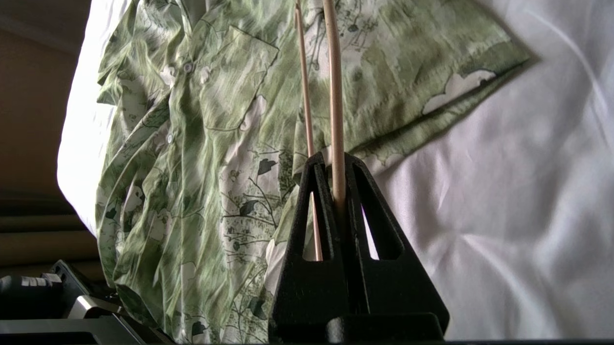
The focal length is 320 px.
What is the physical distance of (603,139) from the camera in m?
0.156

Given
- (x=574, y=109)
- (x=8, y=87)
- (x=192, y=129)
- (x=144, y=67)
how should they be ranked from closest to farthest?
(x=574, y=109) → (x=192, y=129) → (x=144, y=67) → (x=8, y=87)

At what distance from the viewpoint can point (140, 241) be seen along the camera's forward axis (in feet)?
1.447

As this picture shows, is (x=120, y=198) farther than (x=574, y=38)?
Yes

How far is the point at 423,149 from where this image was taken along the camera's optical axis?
0.218 metres

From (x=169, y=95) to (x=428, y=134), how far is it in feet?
1.206

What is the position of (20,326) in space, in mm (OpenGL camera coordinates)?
(-385, -207, -420)

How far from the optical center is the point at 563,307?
15.9 cm

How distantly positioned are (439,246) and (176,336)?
37.0cm

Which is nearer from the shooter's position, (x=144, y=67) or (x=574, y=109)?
(x=574, y=109)

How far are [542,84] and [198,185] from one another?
1.162 ft

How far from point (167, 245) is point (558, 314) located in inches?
16.24

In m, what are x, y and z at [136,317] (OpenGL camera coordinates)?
(-0.281, -0.239, -0.510)

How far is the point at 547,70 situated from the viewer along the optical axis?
17.6 centimetres

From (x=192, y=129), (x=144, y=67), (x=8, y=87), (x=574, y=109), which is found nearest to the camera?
(x=574, y=109)

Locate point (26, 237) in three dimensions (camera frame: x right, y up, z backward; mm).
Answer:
(-1163, -268, -1294)

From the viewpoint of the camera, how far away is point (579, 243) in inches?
6.27

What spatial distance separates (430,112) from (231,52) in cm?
25.7

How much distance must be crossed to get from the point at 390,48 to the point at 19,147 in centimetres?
167.9

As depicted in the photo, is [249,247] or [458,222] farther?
[249,247]

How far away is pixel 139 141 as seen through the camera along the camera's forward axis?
481mm

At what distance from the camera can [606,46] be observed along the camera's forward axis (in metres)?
0.159

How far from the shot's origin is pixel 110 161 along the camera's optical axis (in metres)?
0.524
